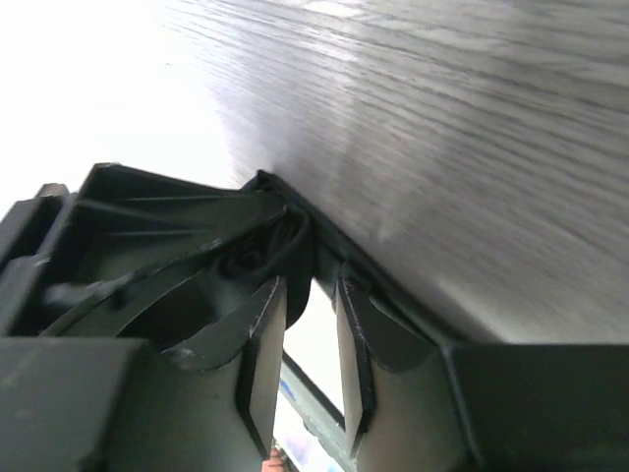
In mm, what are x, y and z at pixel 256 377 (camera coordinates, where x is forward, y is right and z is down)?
(83, -13, 31)

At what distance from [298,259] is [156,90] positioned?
17.4 cm

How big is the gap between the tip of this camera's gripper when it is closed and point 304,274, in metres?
0.019

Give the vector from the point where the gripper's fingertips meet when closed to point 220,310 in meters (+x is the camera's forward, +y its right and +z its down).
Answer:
(0.012, -0.037, 0.013)

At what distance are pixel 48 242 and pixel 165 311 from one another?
56mm

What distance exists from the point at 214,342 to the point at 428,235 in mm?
70

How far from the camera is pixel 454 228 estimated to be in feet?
0.352

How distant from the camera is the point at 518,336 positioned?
109 millimetres

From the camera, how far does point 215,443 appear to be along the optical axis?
0.063 metres

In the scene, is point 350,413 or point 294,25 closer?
point 350,413

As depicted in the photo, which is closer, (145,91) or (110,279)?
(110,279)

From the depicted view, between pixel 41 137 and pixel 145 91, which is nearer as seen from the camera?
pixel 145 91

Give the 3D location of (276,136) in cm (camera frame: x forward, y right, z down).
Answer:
(16.0, -1.6, -4.1)

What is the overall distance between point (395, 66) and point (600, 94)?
0.149ft

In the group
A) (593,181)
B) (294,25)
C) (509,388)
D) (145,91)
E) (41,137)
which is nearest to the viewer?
(509,388)

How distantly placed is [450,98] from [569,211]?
35mm

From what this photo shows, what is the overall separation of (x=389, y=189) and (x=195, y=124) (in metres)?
0.155

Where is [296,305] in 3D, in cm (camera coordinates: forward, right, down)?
(16.7, -0.9, 3.0)

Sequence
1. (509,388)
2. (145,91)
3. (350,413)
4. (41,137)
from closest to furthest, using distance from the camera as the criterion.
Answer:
(509,388) → (350,413) → (145,91) → (41,137)

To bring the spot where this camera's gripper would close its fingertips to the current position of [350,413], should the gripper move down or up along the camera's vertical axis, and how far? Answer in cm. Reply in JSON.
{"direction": "down", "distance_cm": 2.5}

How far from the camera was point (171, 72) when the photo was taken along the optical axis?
8.54 inches

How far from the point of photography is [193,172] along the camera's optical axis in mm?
290

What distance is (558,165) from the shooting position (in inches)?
3.00

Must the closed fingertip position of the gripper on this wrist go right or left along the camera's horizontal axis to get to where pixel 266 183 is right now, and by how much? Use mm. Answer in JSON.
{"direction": "left", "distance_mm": 20}

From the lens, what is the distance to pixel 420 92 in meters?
0.094

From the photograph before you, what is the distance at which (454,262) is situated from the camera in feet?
0.375

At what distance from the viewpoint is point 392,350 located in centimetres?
7.6
